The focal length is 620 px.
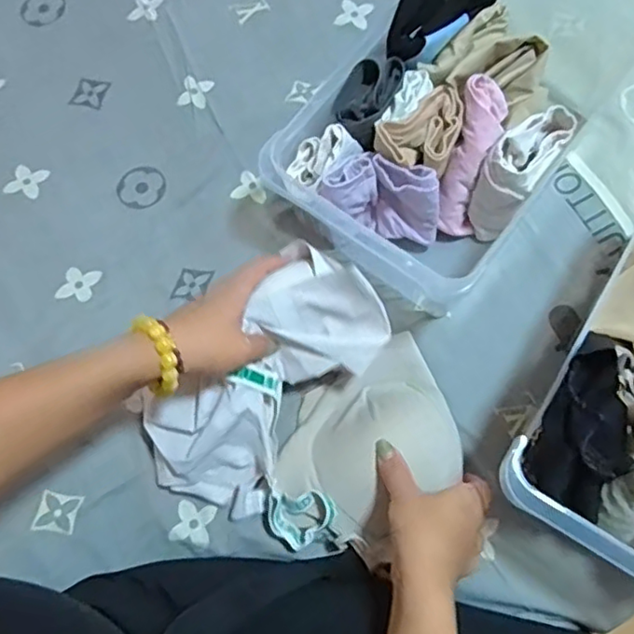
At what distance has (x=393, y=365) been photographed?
1.981 ft

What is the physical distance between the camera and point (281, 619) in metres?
0.44

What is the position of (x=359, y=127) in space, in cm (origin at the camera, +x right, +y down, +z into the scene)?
(4.1, -18.2, 59.0)

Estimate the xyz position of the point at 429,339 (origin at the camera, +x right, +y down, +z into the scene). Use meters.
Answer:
(0.114, 0.023, 0.622)

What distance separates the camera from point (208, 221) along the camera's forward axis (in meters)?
0.67

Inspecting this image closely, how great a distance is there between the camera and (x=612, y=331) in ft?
1.73

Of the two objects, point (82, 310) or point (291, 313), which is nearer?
point (291, 313)

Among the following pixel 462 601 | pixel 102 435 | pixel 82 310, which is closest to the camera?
pixel 462 601

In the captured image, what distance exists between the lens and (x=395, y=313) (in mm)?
634

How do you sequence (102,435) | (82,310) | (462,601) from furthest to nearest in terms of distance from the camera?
1. (82,310)
2. (102,435)
3. (462,601)

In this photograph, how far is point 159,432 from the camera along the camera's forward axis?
1.797 ft

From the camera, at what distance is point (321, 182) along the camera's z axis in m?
0.58

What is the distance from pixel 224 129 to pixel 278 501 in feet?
1.34

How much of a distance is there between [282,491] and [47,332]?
11.69 inches

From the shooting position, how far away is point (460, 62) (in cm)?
57.7

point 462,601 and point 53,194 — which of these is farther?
point 53,194

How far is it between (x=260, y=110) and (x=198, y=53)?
108 mm

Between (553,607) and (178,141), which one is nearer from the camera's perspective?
(553,607)

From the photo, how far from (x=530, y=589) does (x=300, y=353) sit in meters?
0.29

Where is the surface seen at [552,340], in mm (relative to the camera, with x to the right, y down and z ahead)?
(234, 24, 611)

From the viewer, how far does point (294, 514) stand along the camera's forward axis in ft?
1.82

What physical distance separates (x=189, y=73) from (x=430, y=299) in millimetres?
380

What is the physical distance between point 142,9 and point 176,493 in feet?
1.84
